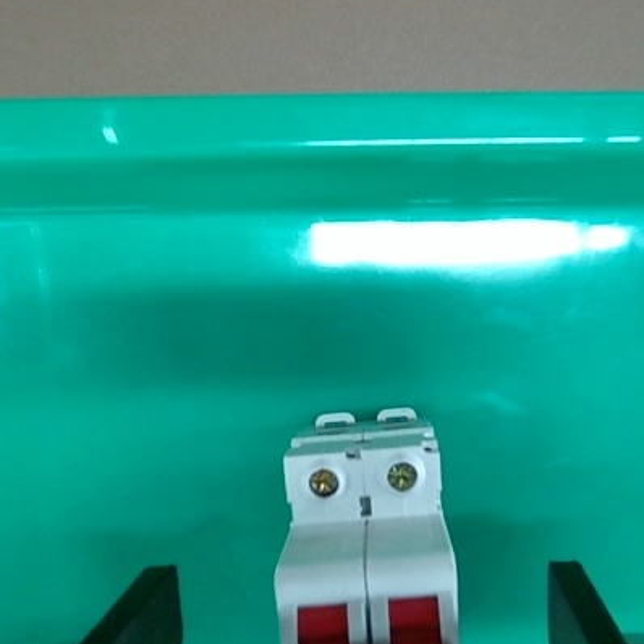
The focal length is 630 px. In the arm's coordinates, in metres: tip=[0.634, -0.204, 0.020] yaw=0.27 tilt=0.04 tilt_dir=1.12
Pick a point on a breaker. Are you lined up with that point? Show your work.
Breaker: at (366, 596)
Spot straight below the gripper: (364, 575)
Gap right in the picture ≈ 0.002 m
Gap up in the picture ≈ 0.010 m (measured parallel to the ground, though from here the point appears below the landing spot)
Picture right, in the arm's axes = (cos(yaw), sin(yaw)) = (cos(0.27), sin(0.27)) = (0.964, 0.267)
Picture up, in the arm's axes = (-sin(yaw), cos(yaw)) = (-0.267, 0.964)
Move = gap right * picture right + gap up * picture up = 0.002 * (0.964, 0.267) + 0.010 * (-0.267, 0.964) = (-0.001, 0.010) m
Goal = tip + move = (0.634, -0.204) + (-0.001, 0.010) = (0.633, -0.194) m
Length of the move = sqrt((-0.001)^2 + 0.010^2) = 0.010 m
Lined up (within 0.02 m)? 0.010 < 0.02, so yes
